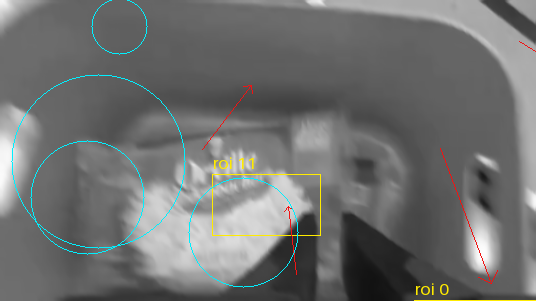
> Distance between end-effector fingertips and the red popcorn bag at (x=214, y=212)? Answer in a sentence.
The gap is 11.8 cm.
